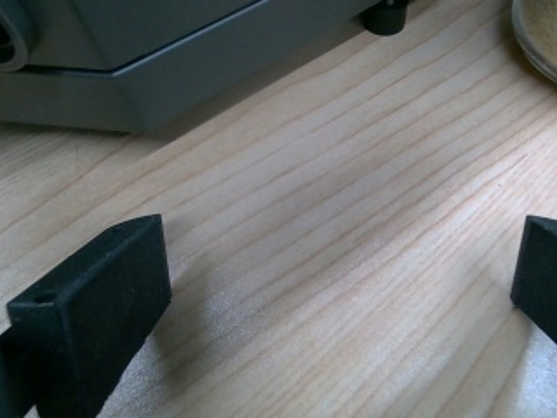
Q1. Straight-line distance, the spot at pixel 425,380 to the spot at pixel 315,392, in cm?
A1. 3.2 cm

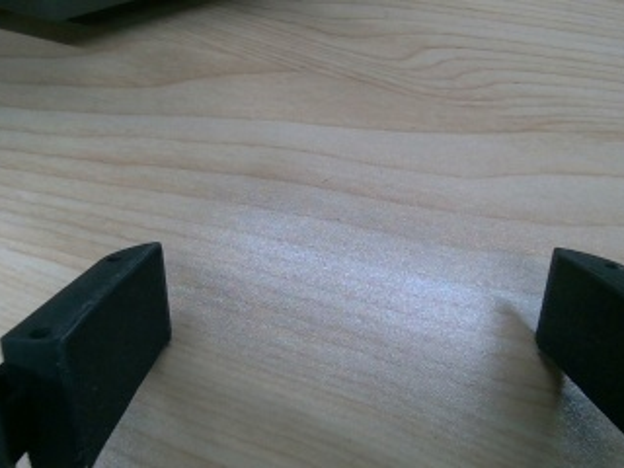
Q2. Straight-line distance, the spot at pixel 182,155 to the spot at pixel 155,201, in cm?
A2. 1.4 cm

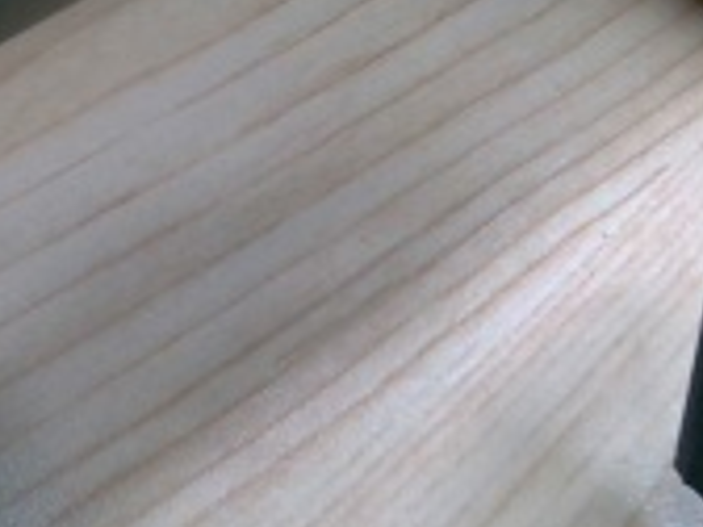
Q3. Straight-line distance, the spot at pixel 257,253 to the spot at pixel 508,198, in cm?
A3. 4.5 cm

